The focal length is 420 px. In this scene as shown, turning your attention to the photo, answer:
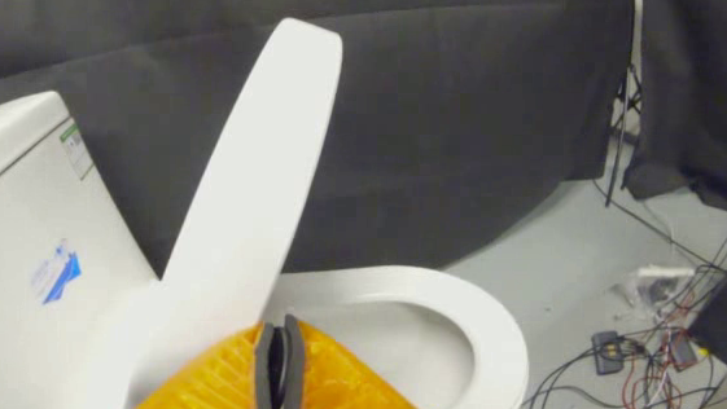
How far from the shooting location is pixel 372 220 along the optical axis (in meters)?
0.845

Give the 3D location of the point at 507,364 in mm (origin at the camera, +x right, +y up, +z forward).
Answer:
(148, -182, 378)

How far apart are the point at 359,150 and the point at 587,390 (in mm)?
717

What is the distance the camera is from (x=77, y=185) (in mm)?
388

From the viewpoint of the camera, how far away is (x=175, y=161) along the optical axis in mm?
638

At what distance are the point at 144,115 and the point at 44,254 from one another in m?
0.345

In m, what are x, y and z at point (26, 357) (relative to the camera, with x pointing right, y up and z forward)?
(-0.281, -0.169, 0.263)

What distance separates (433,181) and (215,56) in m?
0.495

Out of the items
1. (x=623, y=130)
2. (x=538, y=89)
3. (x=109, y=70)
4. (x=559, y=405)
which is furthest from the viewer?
(x=623, y=130)

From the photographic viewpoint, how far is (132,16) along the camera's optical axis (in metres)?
0.490

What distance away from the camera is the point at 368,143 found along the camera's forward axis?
739 mm

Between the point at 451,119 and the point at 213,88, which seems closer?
the point at 213,88

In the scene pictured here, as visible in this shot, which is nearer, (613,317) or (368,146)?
(368,146)

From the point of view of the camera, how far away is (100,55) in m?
0.502

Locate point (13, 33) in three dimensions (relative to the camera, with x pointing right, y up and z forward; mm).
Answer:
(-504, 282, 415)

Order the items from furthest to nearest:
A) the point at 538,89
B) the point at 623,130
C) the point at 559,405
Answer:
the point at 623,130
the point at 538,89
the point at 559,405

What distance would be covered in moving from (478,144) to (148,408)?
82.6 cm

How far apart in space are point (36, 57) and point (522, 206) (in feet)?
3.570

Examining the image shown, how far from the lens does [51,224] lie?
1.088 feet

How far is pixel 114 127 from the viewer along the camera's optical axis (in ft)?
1.869

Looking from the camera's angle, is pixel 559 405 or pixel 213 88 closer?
pixel 213 88

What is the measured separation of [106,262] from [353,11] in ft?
1.779

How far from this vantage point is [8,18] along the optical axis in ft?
1.309
